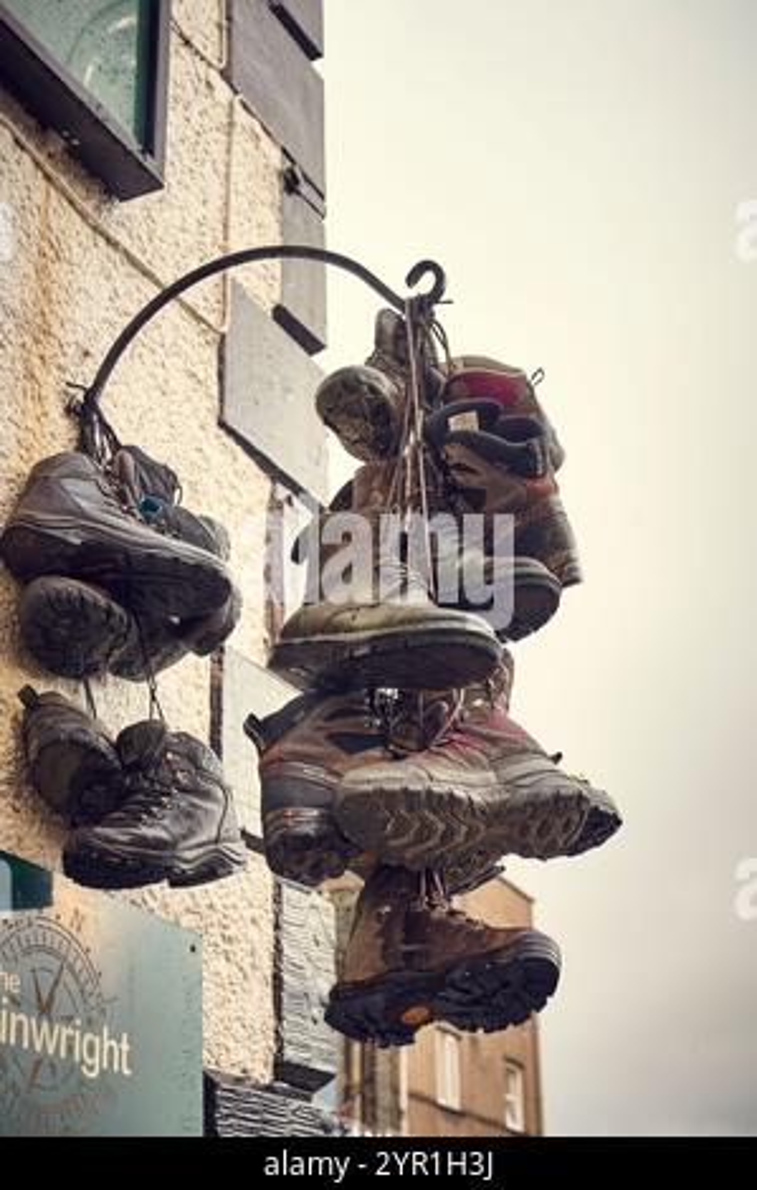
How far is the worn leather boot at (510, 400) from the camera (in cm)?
381.8
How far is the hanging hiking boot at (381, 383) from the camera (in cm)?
368.9
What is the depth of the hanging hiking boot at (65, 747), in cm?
351.0
